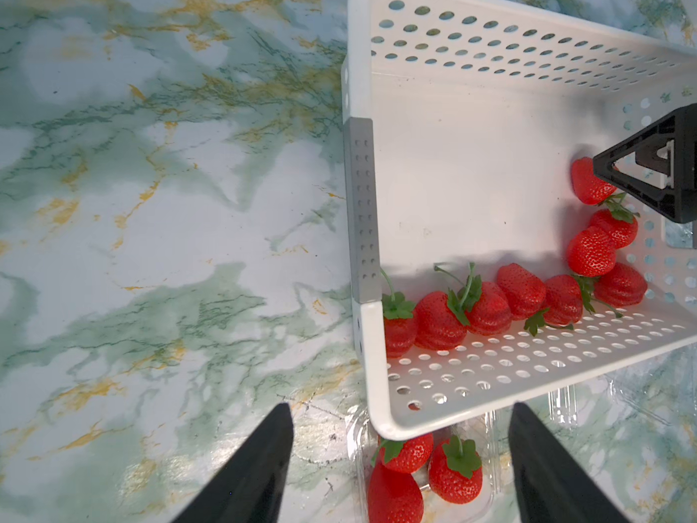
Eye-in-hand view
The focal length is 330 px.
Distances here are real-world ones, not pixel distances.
How long would a straight line from pixel (589, 436) to pixel (562, 378) be? Approximately 7.4 inches.
How long would a straight line from pixel (498, 23) to pixel (654, 389) be? Approximately 16.0 inches.
How long would a straight line from pixel (470, 185) to pixel (467, 260) be? Approximately 2.2 inches.
Identify whichever of pixel (654, 389) and pixel (562, 378) lies farther from the camera. Pixel (654, 389).
Is it the case that pixel (467, 260) lies farther from the camera than pixel (498, 23)? Write 1 for yes and 0 for no. 1
What's the camera depth reading for pixel (470, 185)? Approximately 10.2 inches.
does pixel (589, 436) sit closer to the lens than pixel (435, 228) does
Write 1 for yes and 0 for no. 0
